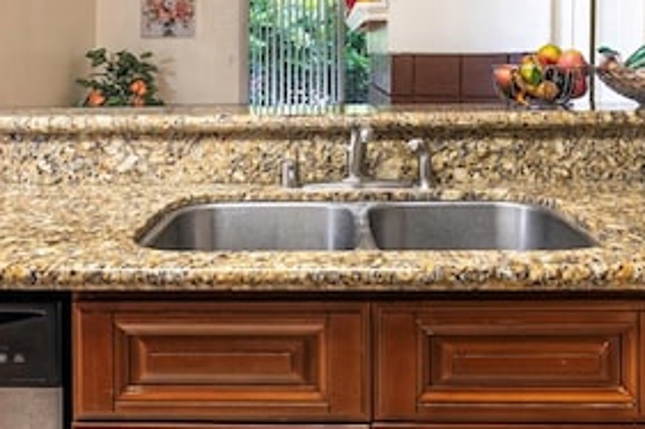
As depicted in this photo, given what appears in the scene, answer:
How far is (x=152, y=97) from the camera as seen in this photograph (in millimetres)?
7764

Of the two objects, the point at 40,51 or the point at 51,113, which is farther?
the point at 40,51

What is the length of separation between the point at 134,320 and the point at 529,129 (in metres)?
0.97

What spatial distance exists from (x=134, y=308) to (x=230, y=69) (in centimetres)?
714

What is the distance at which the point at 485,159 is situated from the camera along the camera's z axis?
1771mm

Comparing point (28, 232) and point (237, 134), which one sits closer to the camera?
point (28, 232)

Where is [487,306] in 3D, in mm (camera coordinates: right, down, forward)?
(207, 113, 1130)

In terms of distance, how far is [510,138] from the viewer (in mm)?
1768

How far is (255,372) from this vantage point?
3.74 ft

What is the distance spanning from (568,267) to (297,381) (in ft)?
1.21

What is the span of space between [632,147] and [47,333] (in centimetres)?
121

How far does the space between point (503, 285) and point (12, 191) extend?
1.02m

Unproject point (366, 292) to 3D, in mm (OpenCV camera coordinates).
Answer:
(54, 96, 1123)

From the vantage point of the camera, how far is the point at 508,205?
1.66 m

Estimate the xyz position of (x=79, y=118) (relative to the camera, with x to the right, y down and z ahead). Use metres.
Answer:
(-0.49, -0.20, 1.74)

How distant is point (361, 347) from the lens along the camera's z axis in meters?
1.13

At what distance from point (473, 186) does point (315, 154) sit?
0.32 metres

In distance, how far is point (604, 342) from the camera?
114 cm

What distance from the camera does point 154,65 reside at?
801 cm

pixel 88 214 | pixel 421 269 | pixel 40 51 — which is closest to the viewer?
pixel 421 269

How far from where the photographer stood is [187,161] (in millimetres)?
1746

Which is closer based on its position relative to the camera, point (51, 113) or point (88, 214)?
point (88, 214)

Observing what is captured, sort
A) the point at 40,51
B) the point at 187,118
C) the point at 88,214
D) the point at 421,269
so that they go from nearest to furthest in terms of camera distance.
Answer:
the point at 421,269, the point at 88,214, the point at 187,118, the point at 40,51
